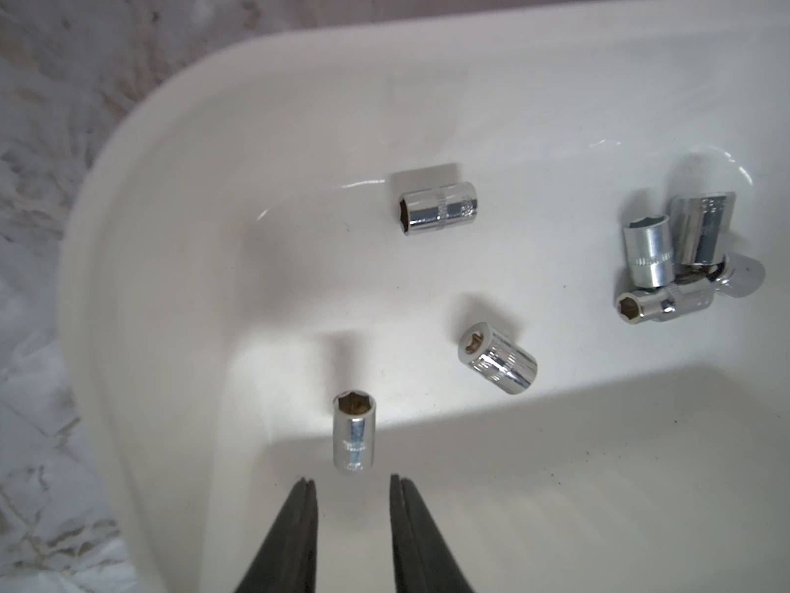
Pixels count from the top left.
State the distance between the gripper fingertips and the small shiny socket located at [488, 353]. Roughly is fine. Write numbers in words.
three inches

